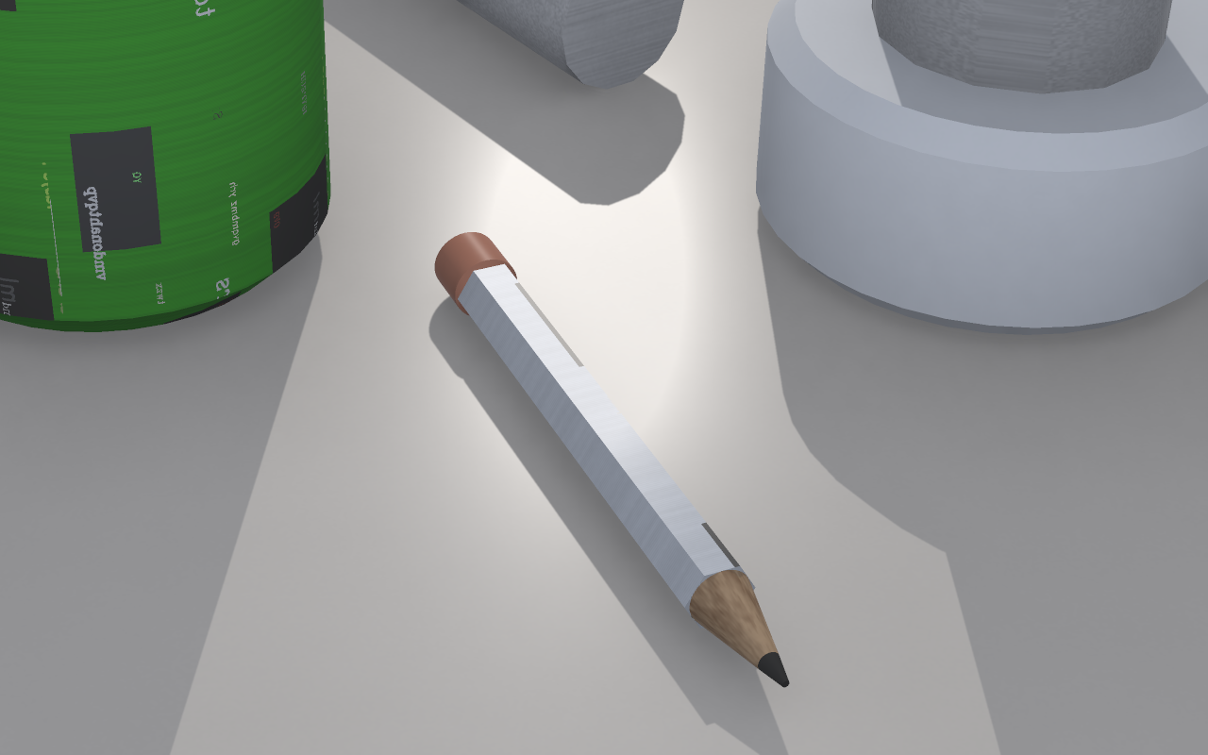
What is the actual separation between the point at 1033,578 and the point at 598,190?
113mm

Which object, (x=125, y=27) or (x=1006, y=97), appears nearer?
(x=125, y=27)

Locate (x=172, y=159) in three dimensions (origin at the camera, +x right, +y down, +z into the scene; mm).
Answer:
(-61, -31, 337)

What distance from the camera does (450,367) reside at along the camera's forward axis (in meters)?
0.35

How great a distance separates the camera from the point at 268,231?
0.36m

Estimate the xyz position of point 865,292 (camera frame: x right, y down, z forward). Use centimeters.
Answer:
(4.0, -1.3, 36.4)

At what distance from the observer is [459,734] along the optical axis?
0.948ft

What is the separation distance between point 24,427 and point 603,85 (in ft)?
0.43

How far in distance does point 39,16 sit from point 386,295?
73mm

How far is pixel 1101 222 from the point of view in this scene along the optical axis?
34.9cm

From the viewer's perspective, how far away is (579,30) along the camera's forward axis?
0.41 meters

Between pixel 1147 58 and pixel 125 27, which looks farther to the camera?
pixel 1147 58

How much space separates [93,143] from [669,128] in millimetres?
116

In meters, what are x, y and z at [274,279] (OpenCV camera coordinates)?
(-0.051, -0.015, 0.370)

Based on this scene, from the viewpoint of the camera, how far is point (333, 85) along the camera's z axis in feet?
1.38

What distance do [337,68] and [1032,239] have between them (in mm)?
139

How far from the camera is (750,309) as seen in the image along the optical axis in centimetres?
36.7

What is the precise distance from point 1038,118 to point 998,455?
0.164ft

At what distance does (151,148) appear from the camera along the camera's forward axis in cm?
33.5

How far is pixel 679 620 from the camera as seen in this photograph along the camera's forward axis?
0.31 m
